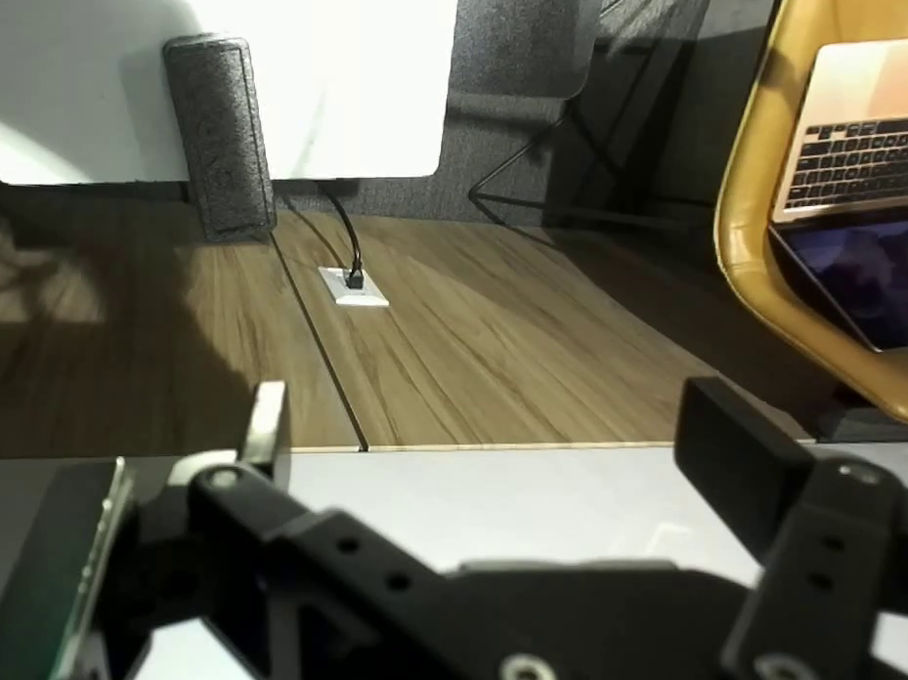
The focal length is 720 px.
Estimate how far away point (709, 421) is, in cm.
14.7
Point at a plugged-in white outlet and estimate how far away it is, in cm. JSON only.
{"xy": [360, 292], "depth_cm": 114.5}
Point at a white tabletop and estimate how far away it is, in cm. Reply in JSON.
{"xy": [369, 86], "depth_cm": 47.9}
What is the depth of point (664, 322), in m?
1.21
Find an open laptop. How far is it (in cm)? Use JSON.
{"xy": [887, 165], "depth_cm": 77.2}
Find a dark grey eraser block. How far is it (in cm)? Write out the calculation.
Pixel: (220, 136)
Opposite edges: (202, 34), (237, 239)
Apparent size = √((237 − 202)² + (239 − 34)²) = 208 px
Actual size ≈ 12.9 cm
Depth = focal length × actual size ÷ apparent size = 720 × 12.9 ÷ 208 = 44.7 cm
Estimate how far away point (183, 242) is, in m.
1.24
